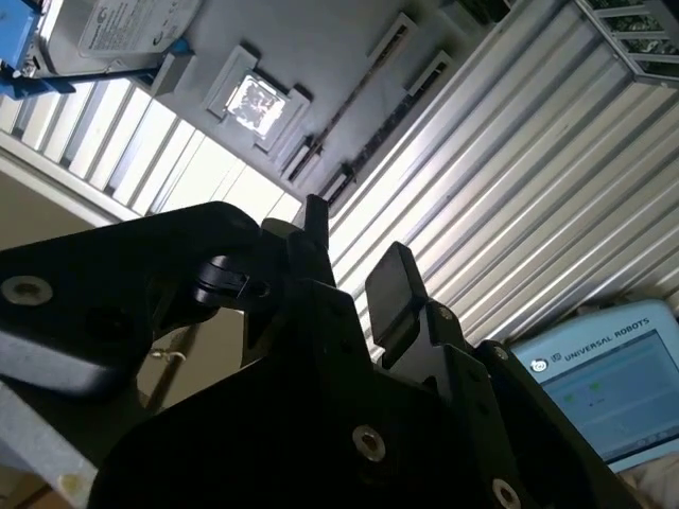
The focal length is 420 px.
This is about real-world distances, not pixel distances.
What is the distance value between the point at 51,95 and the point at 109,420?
1.187 feet

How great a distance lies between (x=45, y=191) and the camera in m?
0.364

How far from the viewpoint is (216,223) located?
0.101 m

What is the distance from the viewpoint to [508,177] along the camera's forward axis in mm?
352

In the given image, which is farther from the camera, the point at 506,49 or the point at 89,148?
the point at 89,148

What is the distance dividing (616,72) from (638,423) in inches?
14.09

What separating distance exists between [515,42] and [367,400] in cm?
32.0

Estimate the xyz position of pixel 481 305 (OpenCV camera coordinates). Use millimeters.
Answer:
(140, 52, 413)

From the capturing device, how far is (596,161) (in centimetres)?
34.4

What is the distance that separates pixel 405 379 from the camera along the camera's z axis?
0.292 feet

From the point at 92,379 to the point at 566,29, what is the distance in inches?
14.16

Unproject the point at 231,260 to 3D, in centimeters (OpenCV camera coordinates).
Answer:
(-2.4, 0.2, 9.6)

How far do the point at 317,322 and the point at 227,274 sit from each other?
28mm

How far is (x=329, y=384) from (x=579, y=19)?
343 millimetres

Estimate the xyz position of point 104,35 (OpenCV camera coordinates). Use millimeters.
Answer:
(-118, -110, 209)

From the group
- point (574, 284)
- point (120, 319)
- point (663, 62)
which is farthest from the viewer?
point (574, 284)

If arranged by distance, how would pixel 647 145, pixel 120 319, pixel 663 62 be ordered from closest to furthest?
pixel 120 319 → pixel 663 62 → pixel 647 145

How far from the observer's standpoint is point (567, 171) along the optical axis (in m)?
0.349

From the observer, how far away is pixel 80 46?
19.6 centimetres

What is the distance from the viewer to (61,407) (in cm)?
6.1

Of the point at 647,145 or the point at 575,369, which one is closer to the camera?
the point at 647,145

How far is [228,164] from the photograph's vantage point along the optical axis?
1.153ft

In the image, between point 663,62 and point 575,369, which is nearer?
point 663,62
